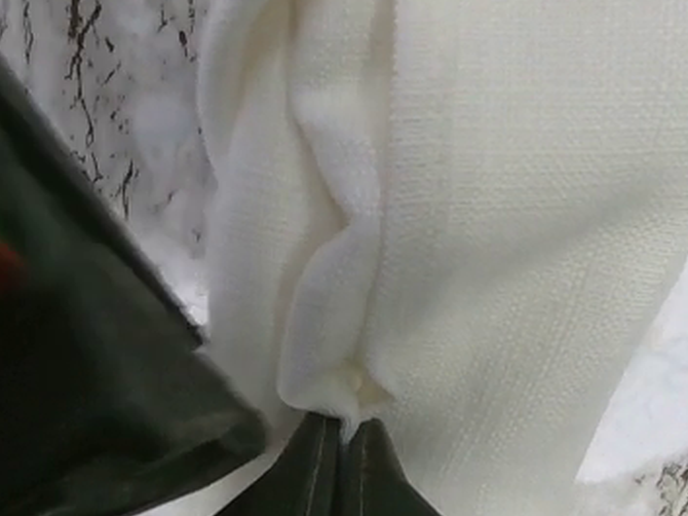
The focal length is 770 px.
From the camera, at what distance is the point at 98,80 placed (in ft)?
0.476

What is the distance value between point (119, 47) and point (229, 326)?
5.4 centimetres

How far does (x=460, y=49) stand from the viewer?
112 mm

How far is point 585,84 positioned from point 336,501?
0.230 ft

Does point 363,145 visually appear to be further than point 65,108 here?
No

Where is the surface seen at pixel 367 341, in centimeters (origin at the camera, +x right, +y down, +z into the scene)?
(0.4, 1.4, 12.6)

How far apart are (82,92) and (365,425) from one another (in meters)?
0.080

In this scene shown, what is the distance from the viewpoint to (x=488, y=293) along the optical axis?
0.128m

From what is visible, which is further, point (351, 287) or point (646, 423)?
point (646, 423)

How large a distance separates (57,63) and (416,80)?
0.229 feet

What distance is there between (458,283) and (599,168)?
28 millimetres

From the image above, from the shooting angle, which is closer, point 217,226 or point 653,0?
point 653,0

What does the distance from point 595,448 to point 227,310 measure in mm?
85

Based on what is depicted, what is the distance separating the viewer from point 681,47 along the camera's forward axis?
115mm

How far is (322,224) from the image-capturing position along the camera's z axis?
12.5 cm

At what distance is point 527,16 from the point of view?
4.40 inches

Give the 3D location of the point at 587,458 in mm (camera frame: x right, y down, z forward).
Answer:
(54, 44, 161)

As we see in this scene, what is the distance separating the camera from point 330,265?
0.402ft

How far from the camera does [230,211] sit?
13.1cm

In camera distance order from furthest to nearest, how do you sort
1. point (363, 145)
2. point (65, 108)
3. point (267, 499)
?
1. point (65, 108)
2. point (363, 145)
3. point (267, 499)

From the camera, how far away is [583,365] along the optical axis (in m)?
0.137

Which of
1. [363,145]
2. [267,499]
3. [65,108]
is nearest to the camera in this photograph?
[267,499]

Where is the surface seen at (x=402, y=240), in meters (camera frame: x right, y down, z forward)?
(0.009, -0.003, 0.118)
